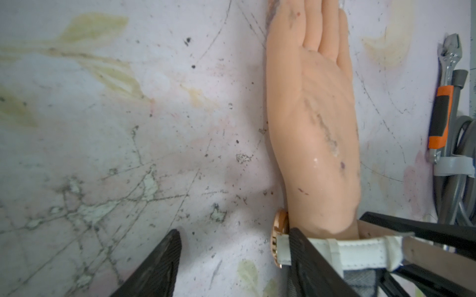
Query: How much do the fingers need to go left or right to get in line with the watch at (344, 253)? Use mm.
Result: right 57
